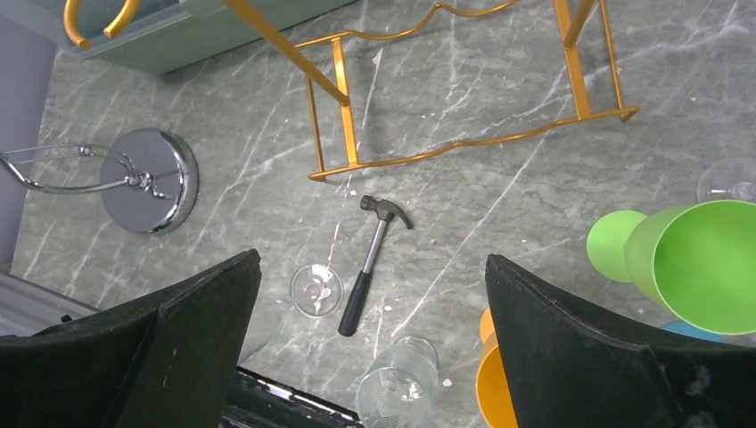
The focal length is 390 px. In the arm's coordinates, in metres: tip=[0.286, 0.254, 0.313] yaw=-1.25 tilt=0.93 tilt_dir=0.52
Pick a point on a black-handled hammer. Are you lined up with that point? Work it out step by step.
Black-handled hammer: pixel (387, 209)
Going straight down, the gripper lands at: (451, 237)
Gap right in the image ≈ -0.071 m
Gap up in the image ≈ 0.031 m
Image right, in the arm's axes = (cos(yaw), sin(yaw)) = (cos(-1.25), sin(-1.25)) = (0.315, -0.949)
Image up, in the arm's axes = (-sin(yaw), cos(yaw)) = (0.949, 0.315)
Move = gap right · image right + gap up · image up = -0.071 · (0.315, -0.949) + 0.031 · (0.949, 0.315) = (0.007, 0.077) m
New position = tip + move = (0.286, 0.254) + (0.007, 0.077) = (0.293, 0.331) m
Distance to move = √(0.007² + 0.077²) = 0.077 m
Lined up (within 0.02 m)? 0.077 ≥ 0.02, so no
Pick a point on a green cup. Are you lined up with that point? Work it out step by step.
Green cup: pixel (681, 251)
Going straight down, the gripper lands at: (451, 237)
Gap right in the image ≈ 0.198 m
Gap up in the image ≈ -0.009 m
Image right, in the arm's axes = (cos(yaw), sin(yaw)) = (cos(-1.25), sin(-1.25)) = (0.315, -0.949)
Image up, in the arm's axes = (-sin(yaw), cos(yaw)) = (0.949, 0.315)
Move = gap right · image right + gap up · image up = 0.198 · (0.315, -0.949) + (-0.009) · (0.949, 0.315) = (0.054, -0.191) m
New position = tip + move = (0.286, 0.254) + (0.054, -0.191) = (0.340, 0.063) m
Distance to move = √(0.054² + (-0.191)²) = 0.198 m
Lined up (within 0.02 m)? 0.198 ≥ 0.02, so no
